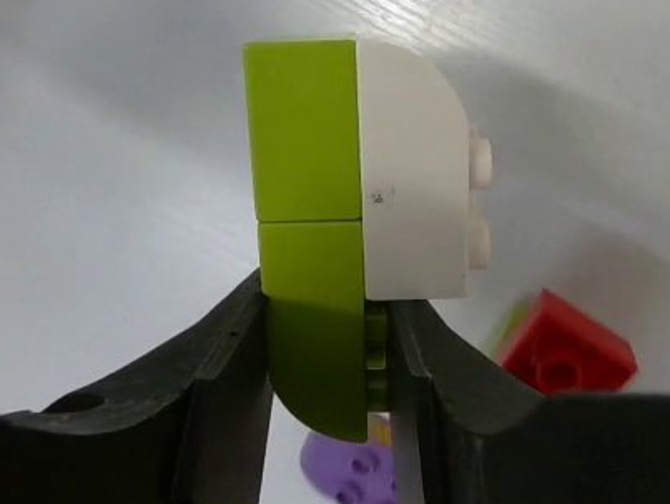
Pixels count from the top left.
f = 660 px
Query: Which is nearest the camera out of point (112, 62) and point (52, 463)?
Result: Closer: point (52, 463)
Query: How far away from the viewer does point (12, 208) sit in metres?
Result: I'd say 0.282 meters.
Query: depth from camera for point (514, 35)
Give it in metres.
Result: Approximately 0.205 meters.
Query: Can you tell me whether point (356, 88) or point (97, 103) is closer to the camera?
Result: Point (356, 88) is nearer the lens.
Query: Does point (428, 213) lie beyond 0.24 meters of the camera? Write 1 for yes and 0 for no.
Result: 0
